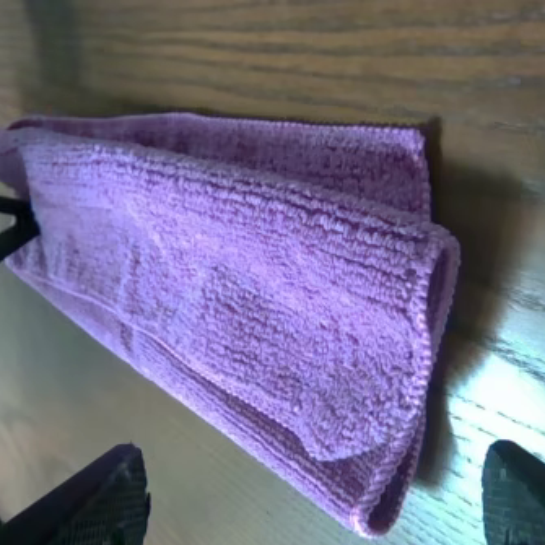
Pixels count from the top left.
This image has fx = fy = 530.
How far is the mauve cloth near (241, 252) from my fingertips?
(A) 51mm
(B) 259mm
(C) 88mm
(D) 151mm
C
